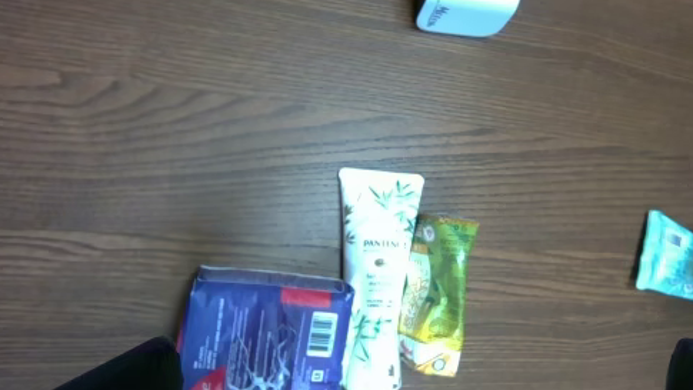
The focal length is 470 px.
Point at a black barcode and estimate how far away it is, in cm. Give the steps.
Location: (323, 325)
Edges: (318, 356), (326, 311)
Span in the image = sqrt((326 - 318)^2 + (356 - 311)^2) = 46 px
Actual span: about 3.4 cm
Depth = focal length * actual span / span in the image = 470 * 3.4 / 46 = 34.7 cm
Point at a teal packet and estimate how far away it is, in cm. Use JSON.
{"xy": [686, 265], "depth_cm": 51.2}
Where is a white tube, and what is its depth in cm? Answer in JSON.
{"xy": [380, 193], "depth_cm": 41.2}
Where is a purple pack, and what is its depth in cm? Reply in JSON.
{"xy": [263, 333], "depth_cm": 33.5}
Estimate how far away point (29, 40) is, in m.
0.35
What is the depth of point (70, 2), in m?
0.36
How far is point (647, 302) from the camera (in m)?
0.51
